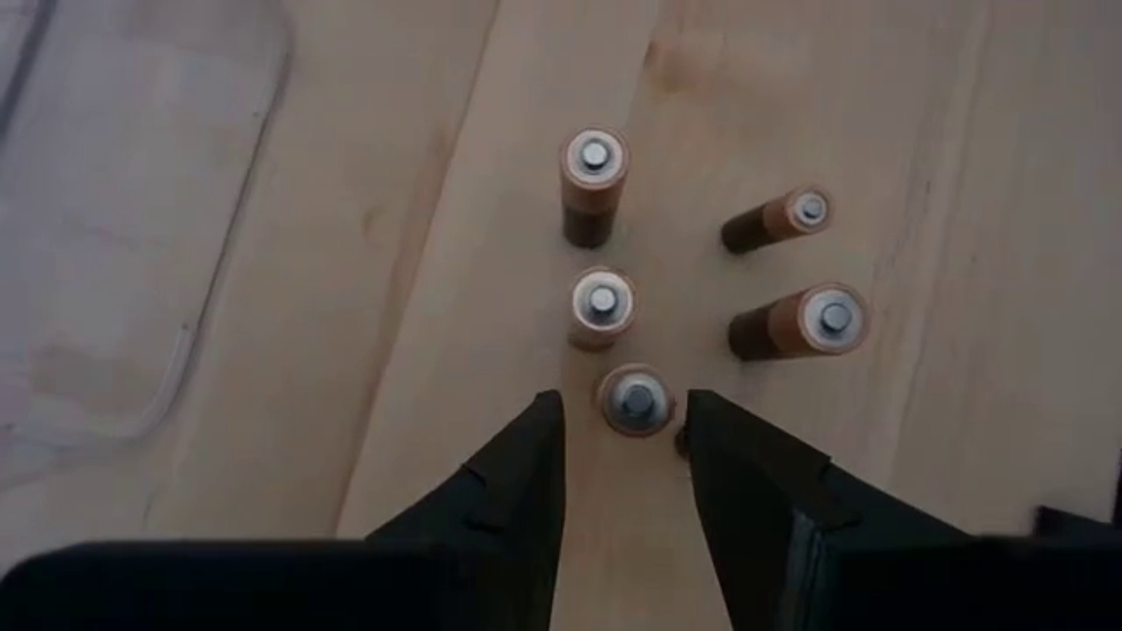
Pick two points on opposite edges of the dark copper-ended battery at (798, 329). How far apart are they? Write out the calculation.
Physical size ≈ 1.3 cm
Edge pixels: (796, 294), (800, 357)
Apparent size = √((800 − 796)² + (357 − 294)²) = 63 px
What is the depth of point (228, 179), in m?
0.163
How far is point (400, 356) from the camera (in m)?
0.156
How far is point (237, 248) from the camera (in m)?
0.161
